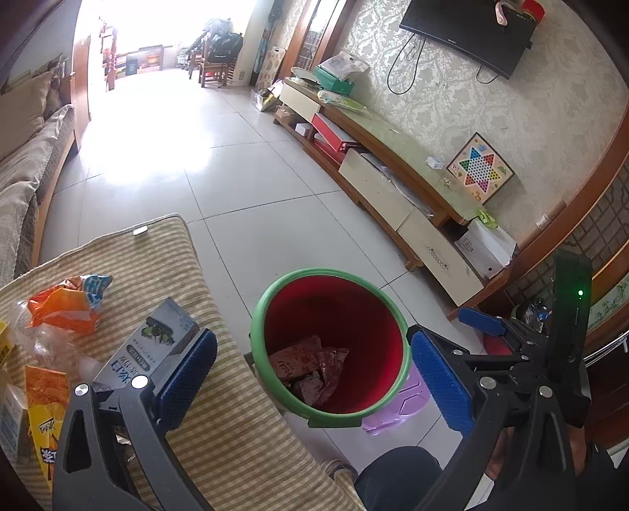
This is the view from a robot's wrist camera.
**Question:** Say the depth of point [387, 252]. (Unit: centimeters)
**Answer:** 115.9

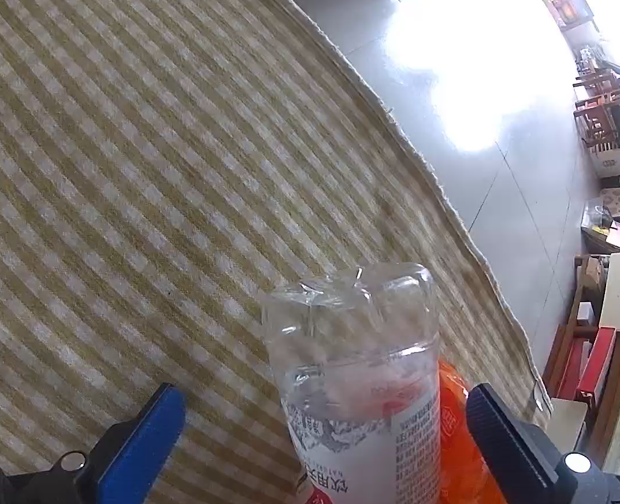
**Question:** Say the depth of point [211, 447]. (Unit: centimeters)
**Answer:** 10.9

